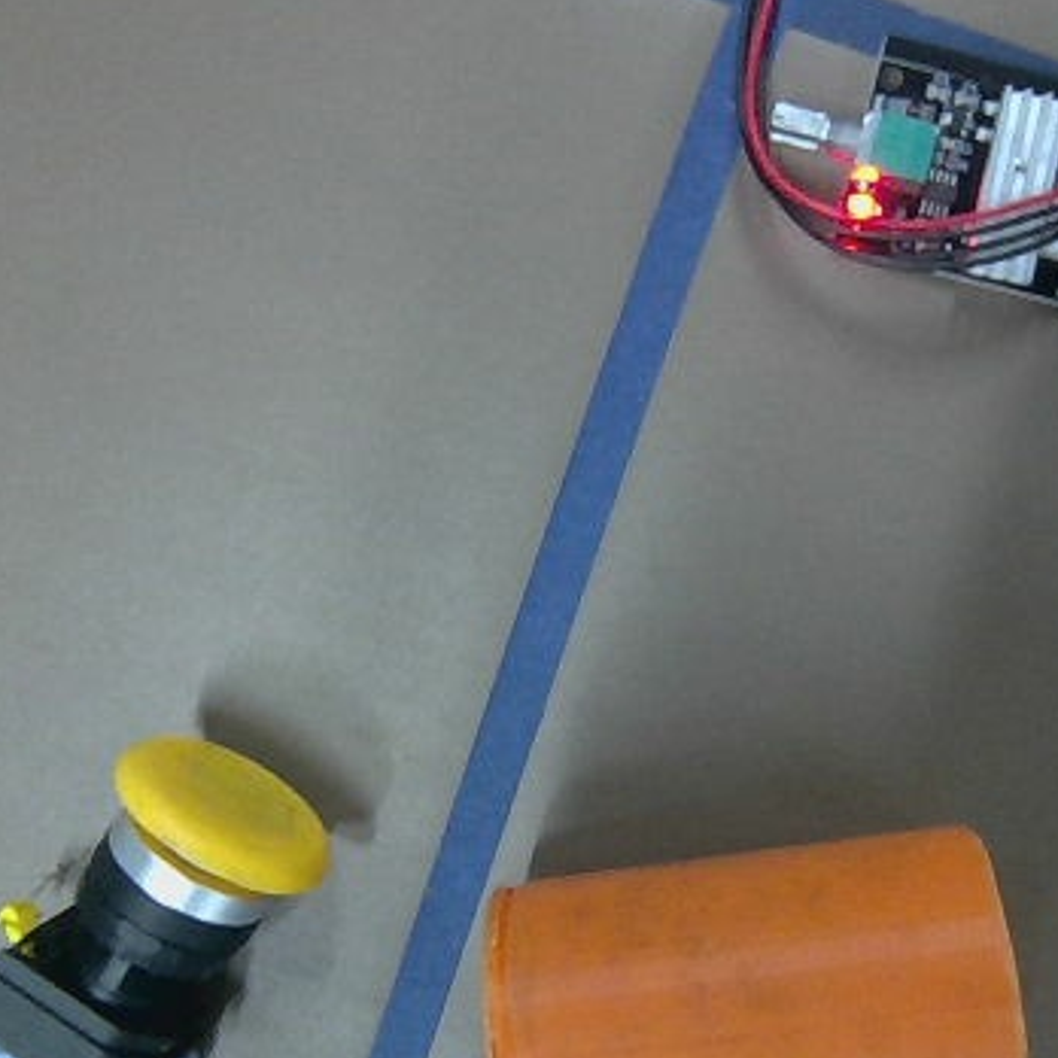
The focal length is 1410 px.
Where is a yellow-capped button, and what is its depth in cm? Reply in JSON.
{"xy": [199, 798], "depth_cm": 22.6}
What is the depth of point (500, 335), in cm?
24.9
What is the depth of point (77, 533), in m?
0.253
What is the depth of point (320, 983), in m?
0.258
